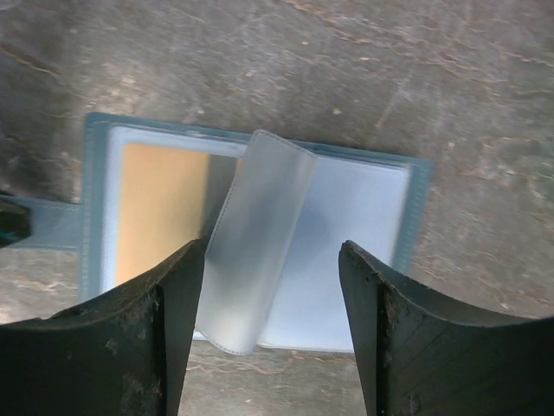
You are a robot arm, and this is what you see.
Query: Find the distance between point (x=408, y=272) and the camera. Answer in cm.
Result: 19.0 centimetres
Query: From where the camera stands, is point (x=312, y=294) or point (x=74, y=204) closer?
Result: point (x=74, y=204)
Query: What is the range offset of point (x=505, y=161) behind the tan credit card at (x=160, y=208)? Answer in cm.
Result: 2.9 centimetres
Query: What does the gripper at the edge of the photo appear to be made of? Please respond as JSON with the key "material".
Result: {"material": "plastic or rubber"}
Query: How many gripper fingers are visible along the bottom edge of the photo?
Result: Two gripper fingers
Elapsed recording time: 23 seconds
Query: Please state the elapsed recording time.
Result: The elapsed recording time is 23 seconds.
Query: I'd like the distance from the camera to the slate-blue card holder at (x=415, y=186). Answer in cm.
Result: 17.9 centimetres
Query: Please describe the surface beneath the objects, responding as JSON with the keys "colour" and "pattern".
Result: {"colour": "grey-brown", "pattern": "mottled, stone-like"}
